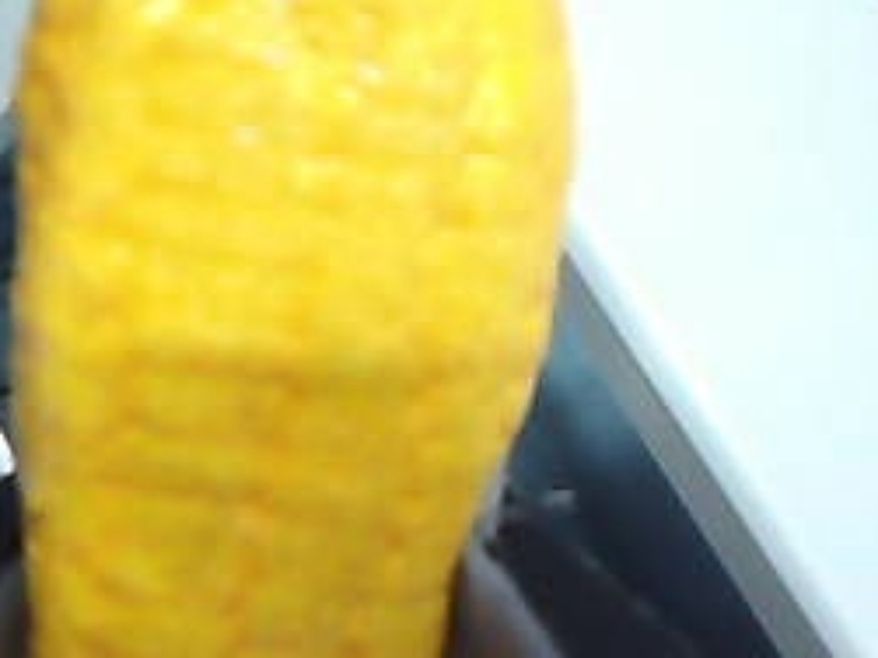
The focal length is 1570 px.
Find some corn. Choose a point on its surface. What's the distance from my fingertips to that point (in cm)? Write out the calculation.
Where the fingertips would meet: pixel (243, 509), depth ≈ 13.4 cm
Corn: pixel (292, 103), depth ≈ 9.1 cm
Ahead = object depth - fingertip depth = 9.1 - 13.4 = -4.3 cm
Right of the fingertips ≈ 0.3 cm
Down from the fingertips ≈ -3.2 cm
Total distance = √(ahead² + right² + down²) = √((-4.3)² + 0.3² + (-3.2)²) = 5.4 cm
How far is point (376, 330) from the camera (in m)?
0.094
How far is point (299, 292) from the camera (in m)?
0.093
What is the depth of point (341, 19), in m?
0.091
